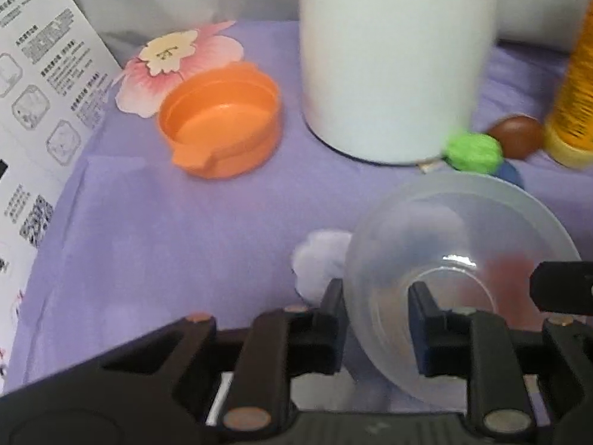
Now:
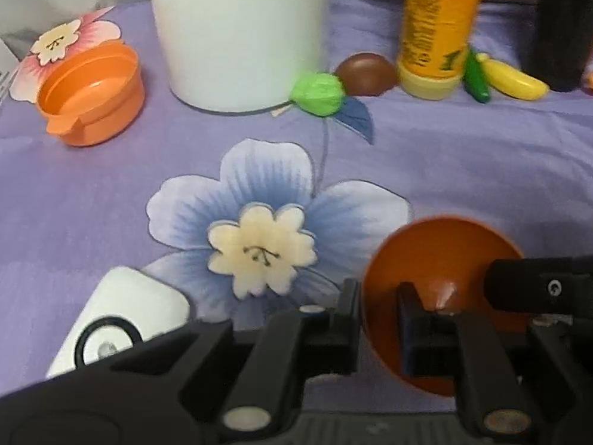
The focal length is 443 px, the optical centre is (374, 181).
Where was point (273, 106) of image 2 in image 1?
[423, 160]
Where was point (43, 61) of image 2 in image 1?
[154, 71]
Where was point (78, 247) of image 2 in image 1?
[209, 296]
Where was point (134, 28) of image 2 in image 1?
[260, 49]
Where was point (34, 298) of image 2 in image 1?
hidden
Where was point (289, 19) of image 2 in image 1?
[457, 75]
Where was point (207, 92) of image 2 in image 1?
[357, 138]
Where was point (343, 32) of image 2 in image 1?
[485, 84]
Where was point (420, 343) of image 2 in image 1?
on the gripper
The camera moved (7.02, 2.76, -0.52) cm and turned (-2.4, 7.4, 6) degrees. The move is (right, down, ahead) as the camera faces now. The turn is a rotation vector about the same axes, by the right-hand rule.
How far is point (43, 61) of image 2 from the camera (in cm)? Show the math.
In image 1: (154, 71)
Lens distortion: too large to triangulate
Depth ≈ 34.8 cm
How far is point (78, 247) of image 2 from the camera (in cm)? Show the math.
In image 1: (209, 296)
Lens distortion: too large to triangulate
Depth ≈ 24.0 cm
